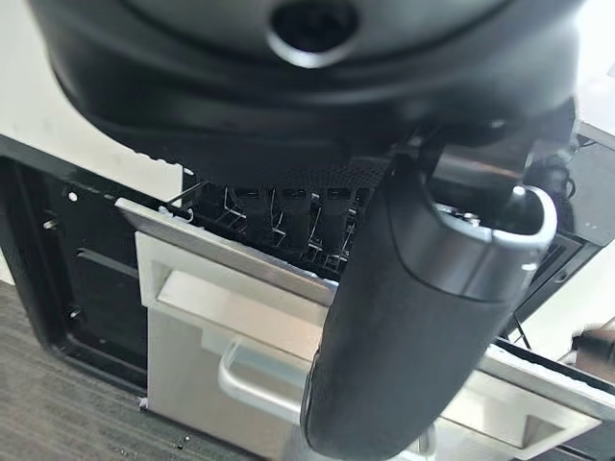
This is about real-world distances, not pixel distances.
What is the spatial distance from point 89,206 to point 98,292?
91 millimetres

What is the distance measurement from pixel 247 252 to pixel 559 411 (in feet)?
0.70

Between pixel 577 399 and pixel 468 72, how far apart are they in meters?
0.21

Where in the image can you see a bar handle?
(261, 399)

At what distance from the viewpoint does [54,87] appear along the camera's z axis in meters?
0.42

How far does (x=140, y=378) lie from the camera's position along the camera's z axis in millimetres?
299

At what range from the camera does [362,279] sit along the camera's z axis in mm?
64

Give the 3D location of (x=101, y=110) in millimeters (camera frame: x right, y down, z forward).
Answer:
(-42, -25, 56)

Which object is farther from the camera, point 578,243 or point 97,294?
point 578,243

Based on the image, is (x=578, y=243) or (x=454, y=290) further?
(x=578, y=243)

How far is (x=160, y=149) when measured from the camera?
65 mm

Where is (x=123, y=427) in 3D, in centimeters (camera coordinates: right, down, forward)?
(-37.2, 34.9, 54.7)

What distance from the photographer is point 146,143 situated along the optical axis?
0.06 meters

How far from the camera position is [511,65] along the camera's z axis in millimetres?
47

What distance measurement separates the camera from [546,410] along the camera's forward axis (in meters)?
0.18

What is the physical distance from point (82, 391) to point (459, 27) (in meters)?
0.79

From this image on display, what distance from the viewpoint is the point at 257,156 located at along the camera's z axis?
2.58 inches

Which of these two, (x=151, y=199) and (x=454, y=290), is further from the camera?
(x=151, y=199)
